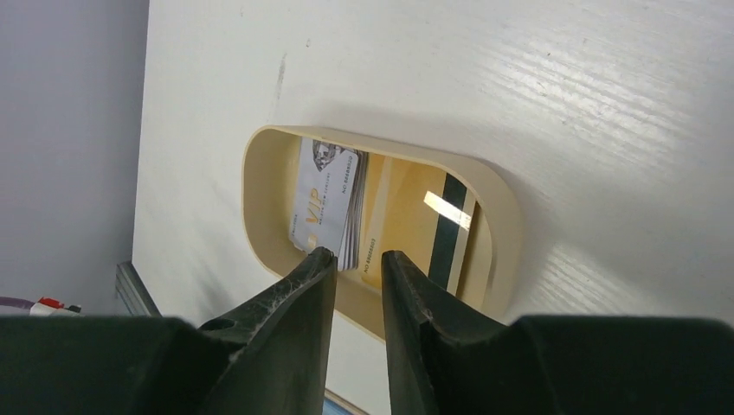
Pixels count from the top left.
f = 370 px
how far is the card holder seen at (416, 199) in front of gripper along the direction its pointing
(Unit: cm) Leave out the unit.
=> 5.5
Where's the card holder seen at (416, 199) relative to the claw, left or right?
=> right
